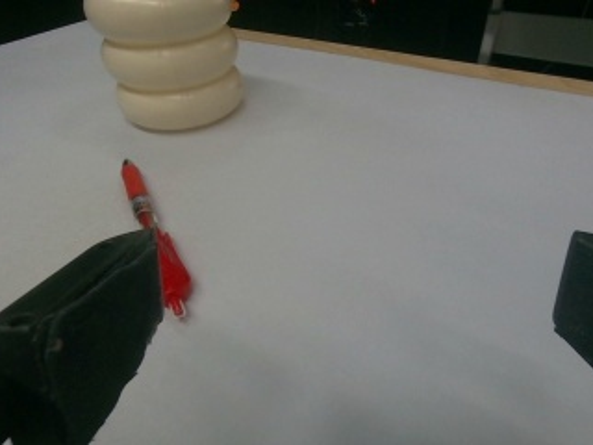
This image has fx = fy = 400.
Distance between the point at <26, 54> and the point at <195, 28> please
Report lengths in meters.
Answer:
about 0.34m
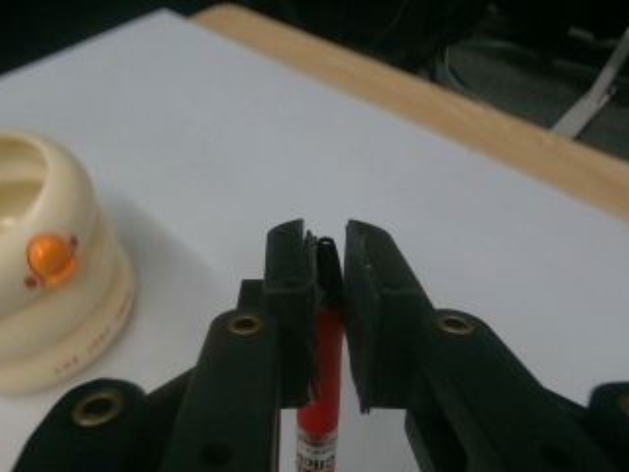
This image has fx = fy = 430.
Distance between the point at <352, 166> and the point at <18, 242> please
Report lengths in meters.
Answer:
about 0.23m
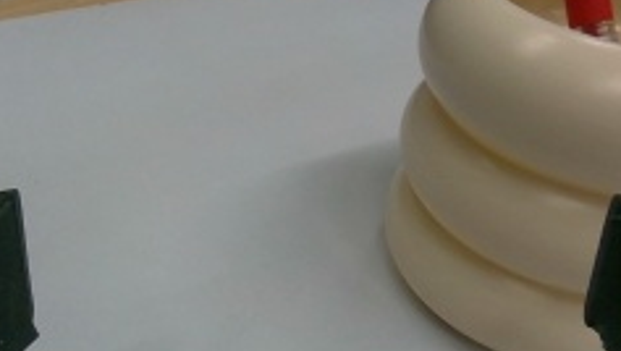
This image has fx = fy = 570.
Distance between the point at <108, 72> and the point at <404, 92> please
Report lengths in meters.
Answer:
about 0.16m
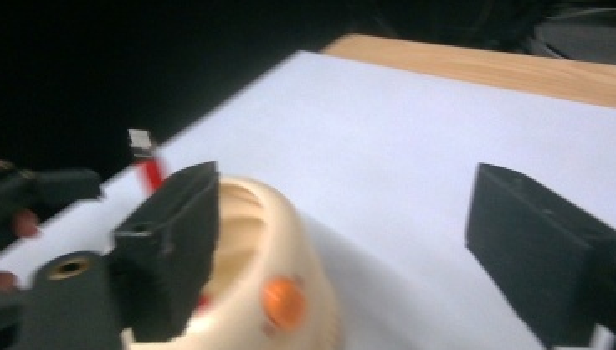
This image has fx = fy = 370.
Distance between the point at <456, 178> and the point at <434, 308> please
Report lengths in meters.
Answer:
about 0.11m
